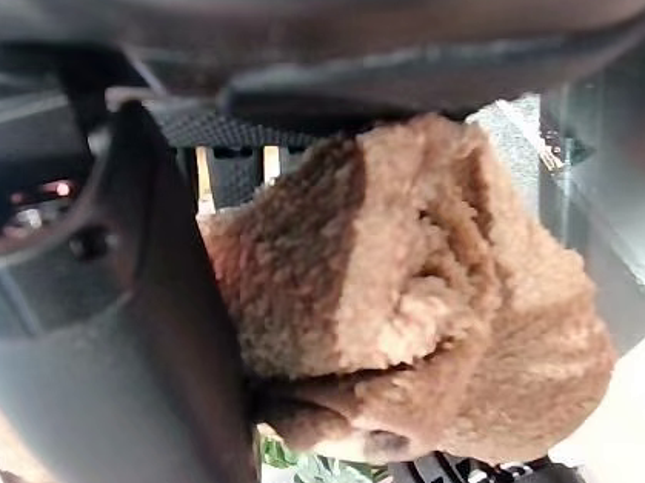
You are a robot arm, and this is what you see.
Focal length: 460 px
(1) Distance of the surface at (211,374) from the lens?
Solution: 70 mm, roughly.
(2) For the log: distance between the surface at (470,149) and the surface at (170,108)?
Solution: About 49 mm apart.
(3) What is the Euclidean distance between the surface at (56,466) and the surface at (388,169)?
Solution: I'd say 69 mm.
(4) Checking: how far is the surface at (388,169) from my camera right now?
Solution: The depth is 74 mm.
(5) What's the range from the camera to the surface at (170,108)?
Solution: Depth: 75 mm.
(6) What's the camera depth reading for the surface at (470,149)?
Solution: I'd say 80 mm.
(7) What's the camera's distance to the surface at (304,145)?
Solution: I'd estimate 82 mm.
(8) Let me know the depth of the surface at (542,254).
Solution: Estimated at 93 mm.
